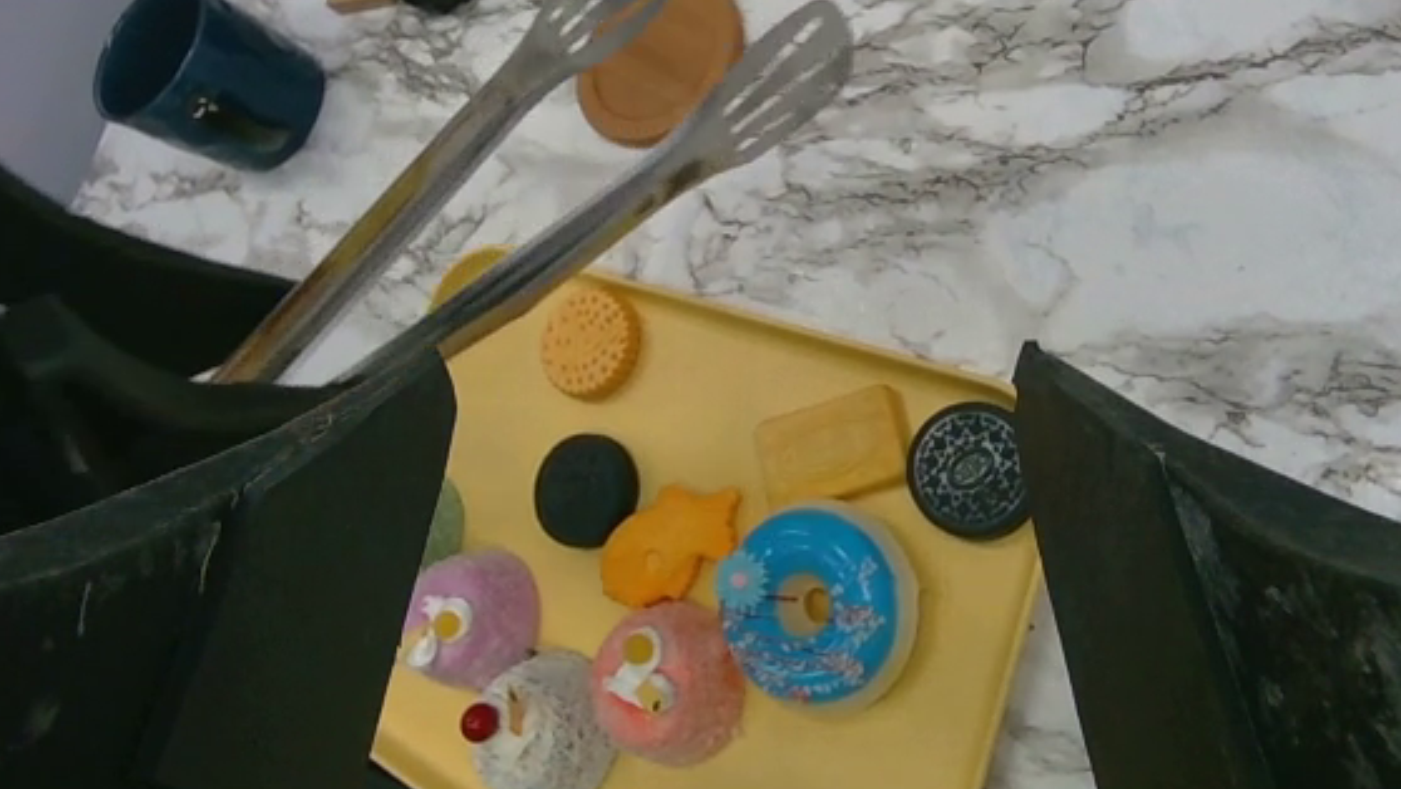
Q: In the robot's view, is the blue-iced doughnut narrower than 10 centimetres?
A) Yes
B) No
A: A) Yes
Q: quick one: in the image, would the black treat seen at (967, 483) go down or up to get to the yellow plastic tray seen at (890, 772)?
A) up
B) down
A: B) down
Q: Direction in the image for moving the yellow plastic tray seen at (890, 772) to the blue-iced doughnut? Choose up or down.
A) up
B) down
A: A) up
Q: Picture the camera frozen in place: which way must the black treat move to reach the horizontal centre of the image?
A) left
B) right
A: A) left
